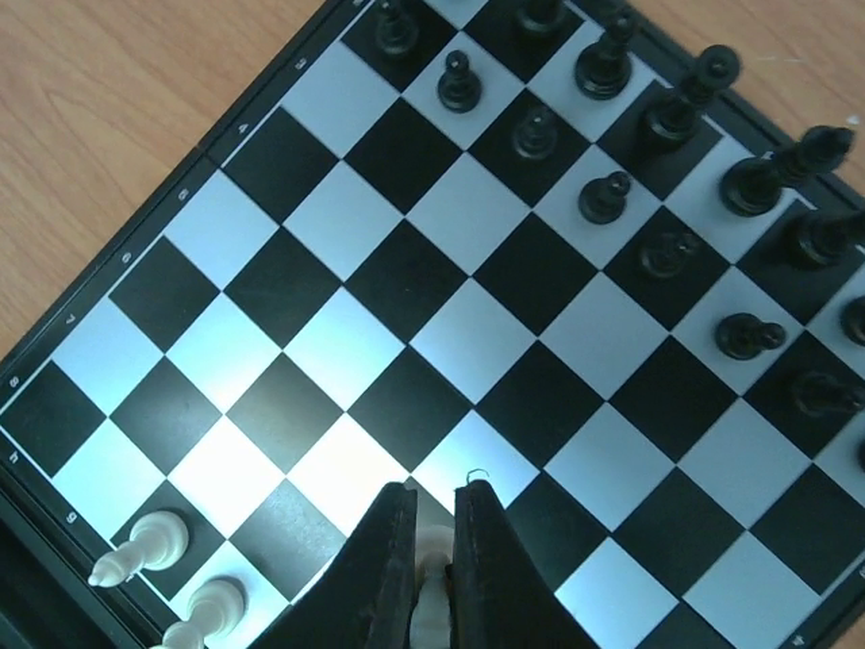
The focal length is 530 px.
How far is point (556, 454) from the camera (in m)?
0.180
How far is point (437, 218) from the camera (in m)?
0.187
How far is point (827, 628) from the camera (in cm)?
17.3
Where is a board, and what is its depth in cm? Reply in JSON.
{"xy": [446, 203], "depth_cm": 18.7}
